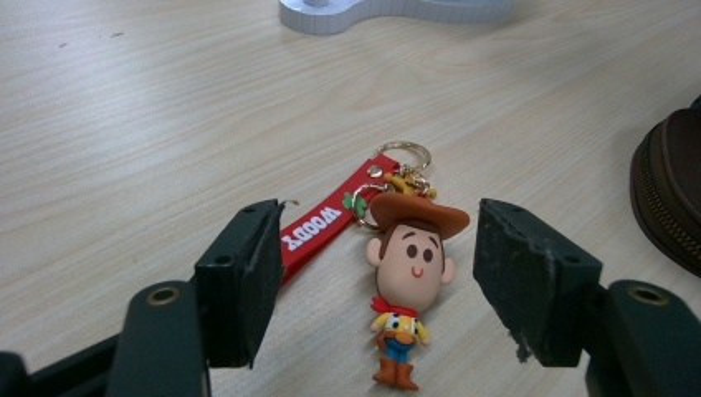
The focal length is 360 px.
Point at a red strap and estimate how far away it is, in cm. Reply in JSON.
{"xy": [314, 229], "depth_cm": 15.4}
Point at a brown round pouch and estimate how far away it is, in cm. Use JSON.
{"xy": [665, 167], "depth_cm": 18.1}
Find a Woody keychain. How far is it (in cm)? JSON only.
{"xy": [391, 179], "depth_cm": 17.1}
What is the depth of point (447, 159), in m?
0.200
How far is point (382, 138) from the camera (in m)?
0.206
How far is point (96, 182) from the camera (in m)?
0.166
